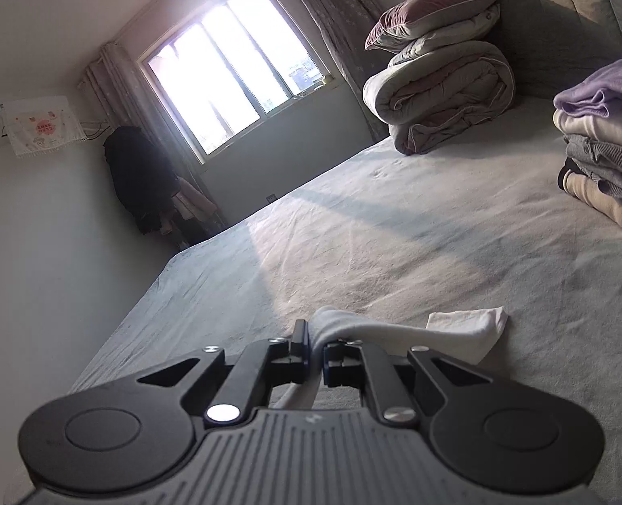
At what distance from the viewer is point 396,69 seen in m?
0.83

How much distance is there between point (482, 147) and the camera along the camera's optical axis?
0.62 m

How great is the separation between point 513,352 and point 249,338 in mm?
419

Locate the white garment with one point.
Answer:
(463,329)

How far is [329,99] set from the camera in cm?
223.6

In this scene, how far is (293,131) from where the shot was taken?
7.800 feet

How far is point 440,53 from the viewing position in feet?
2.41

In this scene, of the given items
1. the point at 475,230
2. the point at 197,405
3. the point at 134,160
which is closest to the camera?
the point at 197,405

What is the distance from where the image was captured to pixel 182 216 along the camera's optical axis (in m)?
2.43

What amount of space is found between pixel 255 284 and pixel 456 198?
19.17 inches

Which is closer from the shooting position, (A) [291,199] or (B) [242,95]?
(A) [291,199]

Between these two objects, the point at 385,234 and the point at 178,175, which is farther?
the point at 178,175

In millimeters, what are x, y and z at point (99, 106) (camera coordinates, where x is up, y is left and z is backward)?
(1418, 2043, -2110)

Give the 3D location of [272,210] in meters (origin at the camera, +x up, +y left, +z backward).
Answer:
(0.192, 0.178, -1.365)

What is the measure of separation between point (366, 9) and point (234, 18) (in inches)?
46.07

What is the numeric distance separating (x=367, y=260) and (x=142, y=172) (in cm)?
232.6

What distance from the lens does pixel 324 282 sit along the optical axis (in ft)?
1.75

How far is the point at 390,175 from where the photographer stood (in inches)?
33.36
